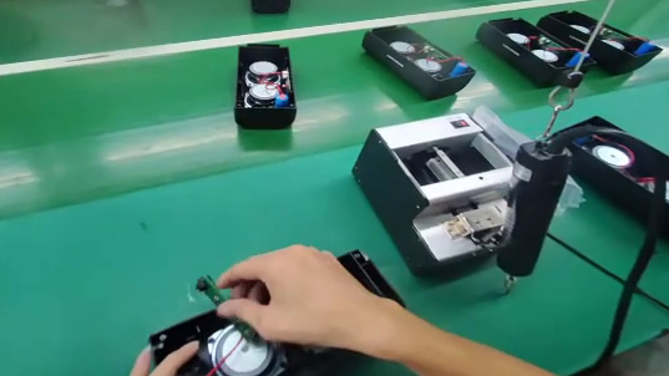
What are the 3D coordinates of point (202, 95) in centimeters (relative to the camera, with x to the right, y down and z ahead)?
(-24.1, -21.8, 66.7)

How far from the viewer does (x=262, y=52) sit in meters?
0.66

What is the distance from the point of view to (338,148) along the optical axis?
2.176ft

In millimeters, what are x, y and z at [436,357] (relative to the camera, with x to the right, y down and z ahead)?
(68, 149, 332)

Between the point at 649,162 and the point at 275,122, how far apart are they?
0.53 m

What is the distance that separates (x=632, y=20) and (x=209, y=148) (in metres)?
1.26

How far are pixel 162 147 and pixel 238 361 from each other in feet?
1.24

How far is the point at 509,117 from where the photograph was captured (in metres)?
0.84

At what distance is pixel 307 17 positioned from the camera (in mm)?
910

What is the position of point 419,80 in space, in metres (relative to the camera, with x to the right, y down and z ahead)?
(0.162, -0.263, 0.719)

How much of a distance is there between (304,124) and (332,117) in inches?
2.15

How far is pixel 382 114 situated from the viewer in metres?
0.70

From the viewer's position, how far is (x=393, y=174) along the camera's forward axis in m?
0.45

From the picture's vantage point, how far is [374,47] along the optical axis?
28.77 inches

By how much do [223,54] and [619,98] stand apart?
812mm

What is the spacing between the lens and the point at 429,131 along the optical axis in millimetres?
460

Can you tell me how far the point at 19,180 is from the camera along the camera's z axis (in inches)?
20.28
